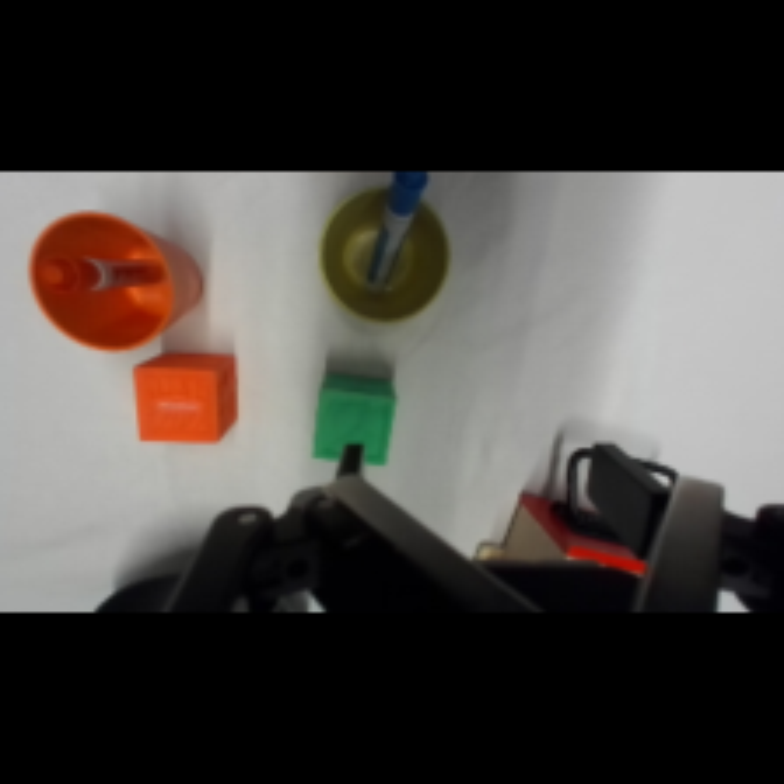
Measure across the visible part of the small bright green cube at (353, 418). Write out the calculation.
Physical size ~ 5.4 cm
Edges: (316, 414), (389, 423)
Size in pixels = sqrt((389 - 316)**2 + (423 - 414)**2) = 74 px
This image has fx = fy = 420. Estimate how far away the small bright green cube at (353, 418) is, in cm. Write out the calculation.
Distance from the camera = focal length * physical size / size in pixels = 420 * 5.4 / 74 = 30.6 cm
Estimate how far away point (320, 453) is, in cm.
31.8
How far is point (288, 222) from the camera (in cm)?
32.4
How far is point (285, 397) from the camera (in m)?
0.36
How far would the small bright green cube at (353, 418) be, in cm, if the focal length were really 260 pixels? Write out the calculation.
Distance from the camera = focal length * physical size / size in pixels = 260 * 5.4 / 74 = 19.0 cm
